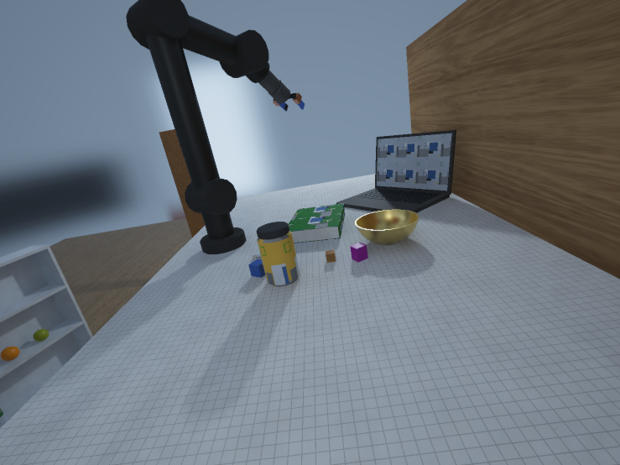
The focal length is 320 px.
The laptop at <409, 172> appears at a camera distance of 109.2 cm.
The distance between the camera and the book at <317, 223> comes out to 85.9 cm.
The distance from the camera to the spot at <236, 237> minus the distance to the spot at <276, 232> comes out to 28.4 cm.
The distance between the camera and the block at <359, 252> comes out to 66.9 cm.
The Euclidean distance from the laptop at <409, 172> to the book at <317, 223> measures 43.5 cm.
